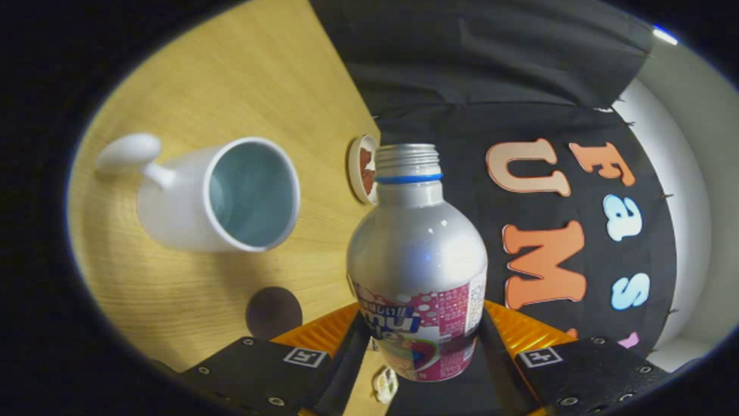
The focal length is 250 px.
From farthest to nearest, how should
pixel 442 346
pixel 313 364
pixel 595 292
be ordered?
pixel 595 292
pixel 442 346
pixel 313 364

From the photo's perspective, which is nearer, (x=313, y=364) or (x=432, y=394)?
(x=313, y=364)

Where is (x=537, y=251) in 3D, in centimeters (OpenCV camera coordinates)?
(53.9, 16.2, 65.8)

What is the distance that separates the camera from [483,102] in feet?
2.621

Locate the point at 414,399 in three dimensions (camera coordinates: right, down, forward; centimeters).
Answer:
(11.6, 80.8, 63.6)

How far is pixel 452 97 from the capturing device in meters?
0.792

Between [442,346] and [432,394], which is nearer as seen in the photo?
[442,346]

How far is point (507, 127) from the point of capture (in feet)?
2.589

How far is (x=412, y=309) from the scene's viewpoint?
9.3 cm

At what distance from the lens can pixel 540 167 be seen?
28.39 inches

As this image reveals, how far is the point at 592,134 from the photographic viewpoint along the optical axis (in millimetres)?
668

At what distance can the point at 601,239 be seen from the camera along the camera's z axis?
573 mm

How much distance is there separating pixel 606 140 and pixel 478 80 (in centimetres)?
63.5

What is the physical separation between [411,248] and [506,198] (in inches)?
30.81

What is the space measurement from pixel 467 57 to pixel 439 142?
1.260 feet

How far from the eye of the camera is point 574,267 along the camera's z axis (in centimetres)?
59.3

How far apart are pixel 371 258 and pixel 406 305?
0.027 meters

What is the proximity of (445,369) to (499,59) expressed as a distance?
94.1 cm

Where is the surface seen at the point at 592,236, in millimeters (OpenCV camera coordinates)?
(761, 107, 593)

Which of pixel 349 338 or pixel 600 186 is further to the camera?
pixel 600 186

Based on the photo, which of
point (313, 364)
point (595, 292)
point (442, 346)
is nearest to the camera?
point (313, 364)

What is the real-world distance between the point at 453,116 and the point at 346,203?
0.605 m

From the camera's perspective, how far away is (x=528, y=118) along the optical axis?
752mm
